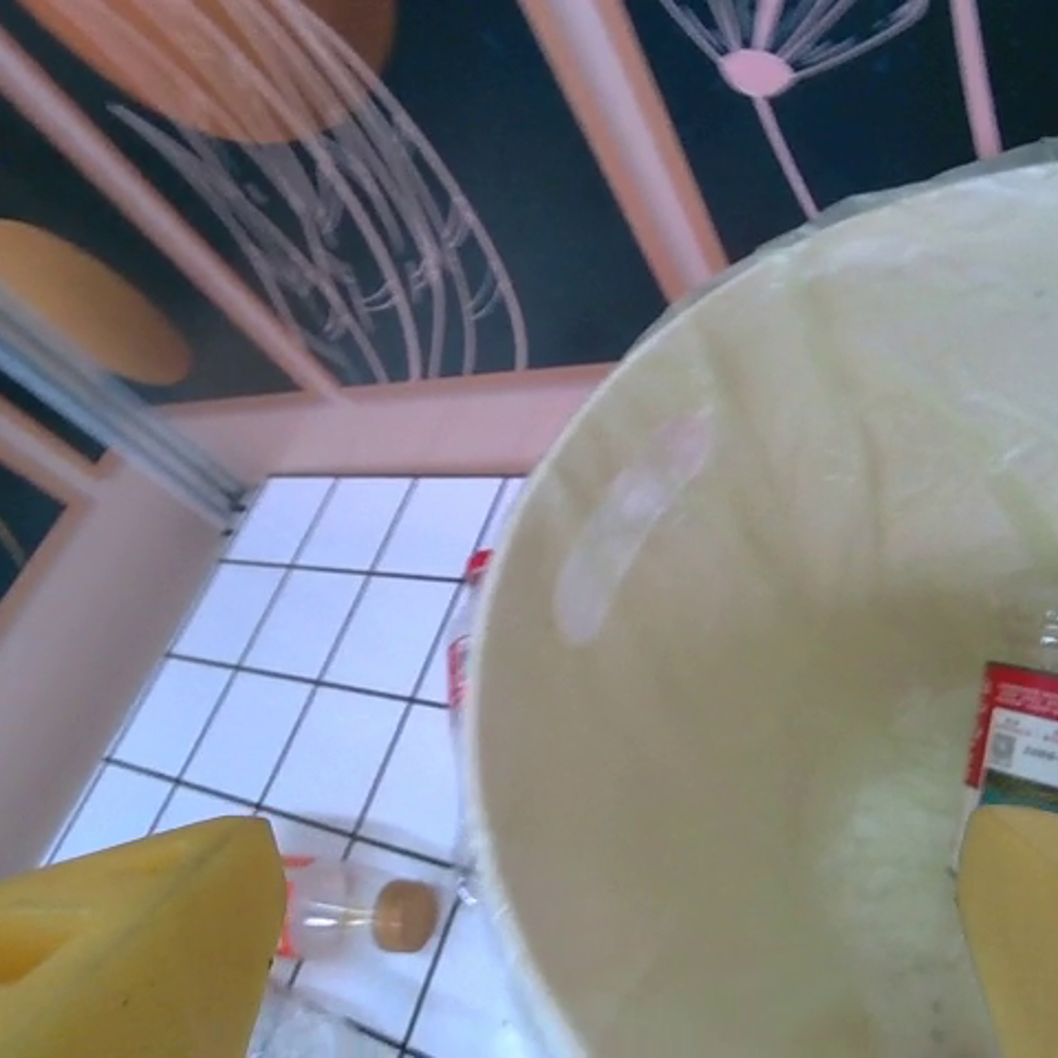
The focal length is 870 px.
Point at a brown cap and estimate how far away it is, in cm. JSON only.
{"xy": [406, 909], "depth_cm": 50.0}
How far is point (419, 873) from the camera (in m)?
0.549
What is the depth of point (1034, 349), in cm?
28.2
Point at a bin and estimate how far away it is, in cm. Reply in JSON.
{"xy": [979, 384], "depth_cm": 29.9}
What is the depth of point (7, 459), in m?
0.750
